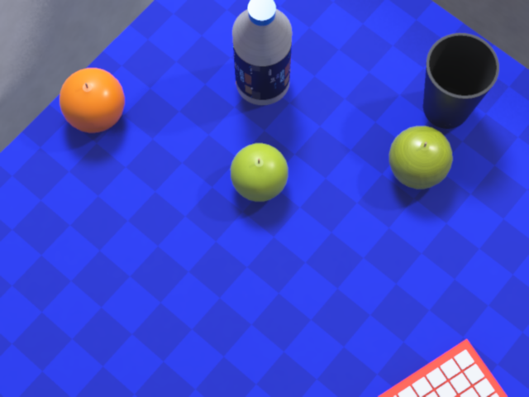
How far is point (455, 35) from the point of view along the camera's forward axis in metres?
1.173

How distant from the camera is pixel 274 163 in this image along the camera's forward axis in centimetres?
118.0

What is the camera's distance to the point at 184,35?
1.301 metres

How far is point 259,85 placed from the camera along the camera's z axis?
121.6 centimetres

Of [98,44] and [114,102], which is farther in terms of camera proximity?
[98,44]

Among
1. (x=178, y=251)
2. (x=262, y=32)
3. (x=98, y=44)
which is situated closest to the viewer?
(x=262, y=32)

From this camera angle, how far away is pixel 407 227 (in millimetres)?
1215

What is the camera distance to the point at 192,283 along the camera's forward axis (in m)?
1.193

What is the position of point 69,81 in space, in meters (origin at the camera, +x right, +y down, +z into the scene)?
(-0.230, -0.138, 1.211)

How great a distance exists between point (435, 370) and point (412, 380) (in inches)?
1.08

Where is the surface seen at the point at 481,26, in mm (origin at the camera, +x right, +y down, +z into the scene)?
(379, -300, 1798)

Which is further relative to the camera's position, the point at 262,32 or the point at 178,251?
the point at 178,251

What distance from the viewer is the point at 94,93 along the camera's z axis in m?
1.197

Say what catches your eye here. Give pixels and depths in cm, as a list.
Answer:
- bottle (262,53): 114.8 cm

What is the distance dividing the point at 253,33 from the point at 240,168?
155mm

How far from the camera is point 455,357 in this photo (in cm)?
114.6

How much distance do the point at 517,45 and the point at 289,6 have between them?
603mm

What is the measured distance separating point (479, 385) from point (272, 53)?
1.424 feet
